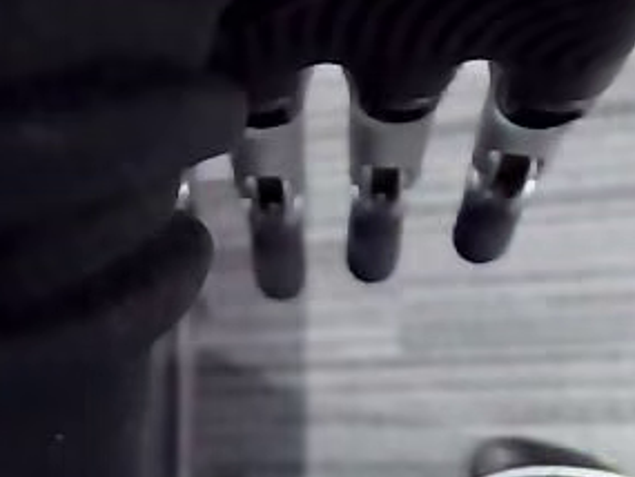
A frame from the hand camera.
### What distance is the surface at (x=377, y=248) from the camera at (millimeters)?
183mm

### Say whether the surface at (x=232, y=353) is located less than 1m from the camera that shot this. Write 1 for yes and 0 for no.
1

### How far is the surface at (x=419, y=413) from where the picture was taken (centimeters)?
56.6cm

